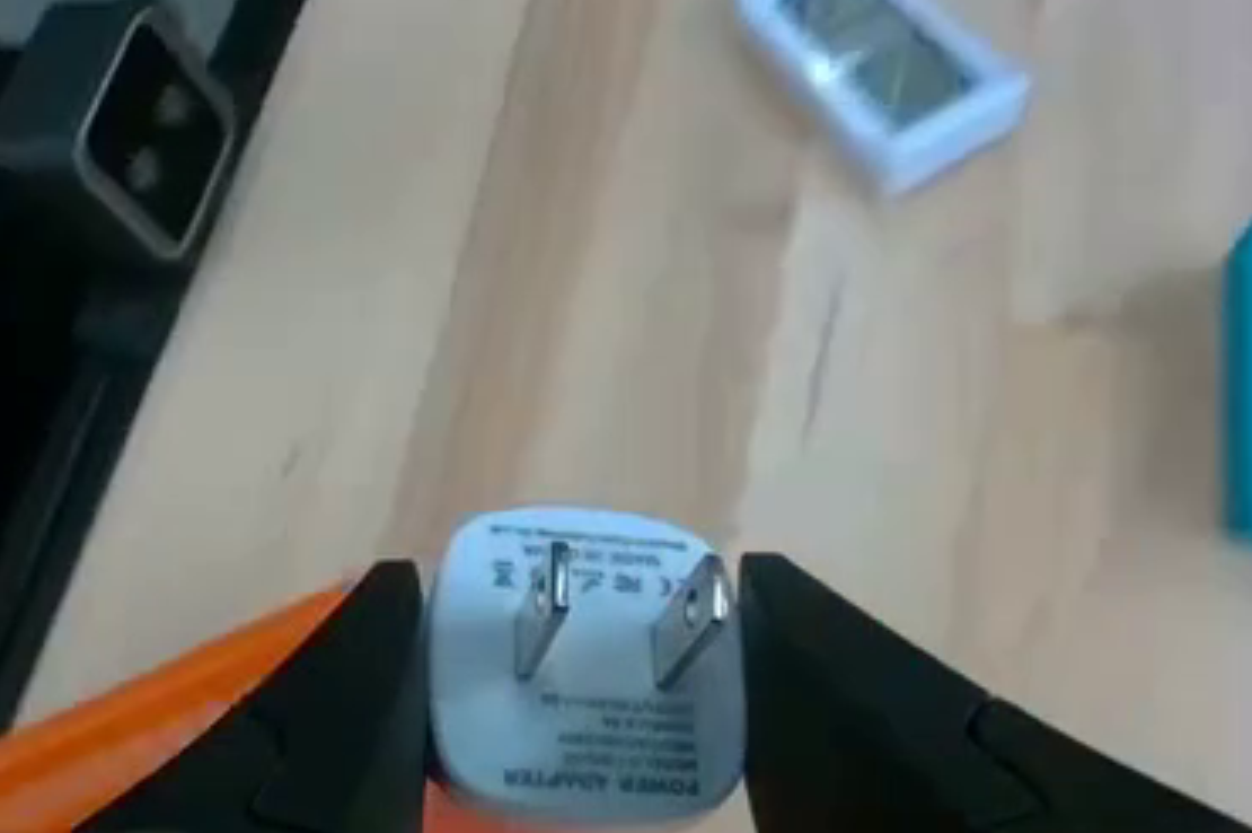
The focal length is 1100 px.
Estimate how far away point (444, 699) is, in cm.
9.5
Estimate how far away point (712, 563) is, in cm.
10.1
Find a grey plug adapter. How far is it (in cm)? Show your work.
Location: (583, 601)
Edge pixels: (585, 509), (585, 824)
Apparent size = 824 − 509 = 315 px
Real size ≈ 2.8 cm
Depth = focal length × real size / apparent size = 1100 × 2.8 / 315 = 9.8 cm
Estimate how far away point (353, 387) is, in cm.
25.7
